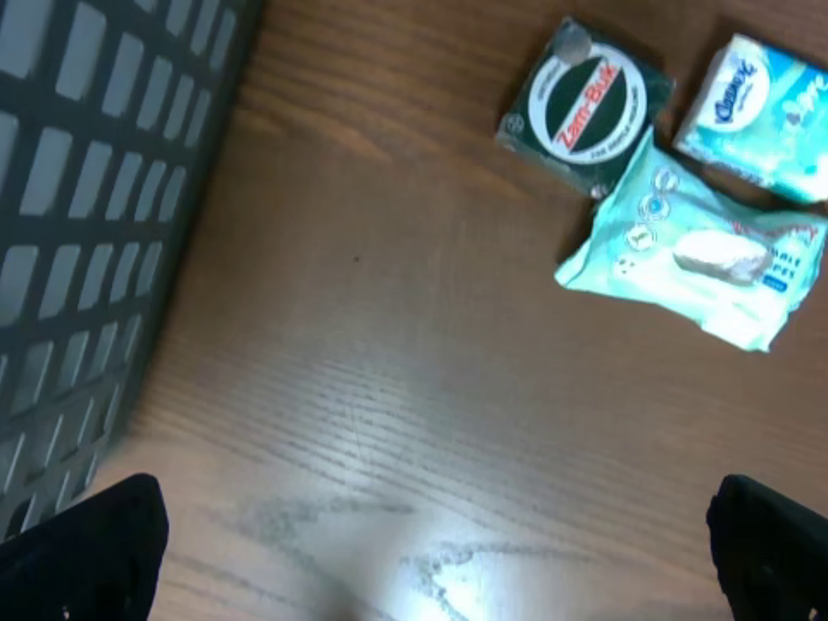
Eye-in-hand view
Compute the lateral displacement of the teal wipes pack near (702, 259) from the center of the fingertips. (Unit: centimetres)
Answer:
The lateral move that lines the hand up with the teal wipes pack near (702, 259) is 13.2 centimetres right.
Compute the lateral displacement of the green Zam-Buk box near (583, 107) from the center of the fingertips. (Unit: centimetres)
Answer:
The lateral move that lines the hand up with the green Zam-Buk box near (583, 107) is 7.2 centimetres right.
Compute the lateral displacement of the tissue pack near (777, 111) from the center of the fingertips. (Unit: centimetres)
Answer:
The lateral move that lines the hand up with the tissue pack near (777, 111) is 16.0 centimetres right.
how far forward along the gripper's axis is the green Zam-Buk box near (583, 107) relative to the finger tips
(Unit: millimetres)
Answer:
Moving straight along its axis, the tool tip reaches the level of the green Zam-Buk box near (583, 107) after 212 millimetres.
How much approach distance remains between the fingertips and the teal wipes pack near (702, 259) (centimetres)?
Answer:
To be level with the teal wipes pack near (702, 259), the gripper must still advance 18.5 centimetres.
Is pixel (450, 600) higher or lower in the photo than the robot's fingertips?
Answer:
In the photo, pixel (450, 600) appears lower than the robot's fingertips.
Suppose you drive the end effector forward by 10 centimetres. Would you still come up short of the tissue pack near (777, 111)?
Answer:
yes
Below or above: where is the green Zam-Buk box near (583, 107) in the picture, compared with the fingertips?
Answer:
In the picture, the green Zam-Buk box near (583, 107) is above the fingertips.
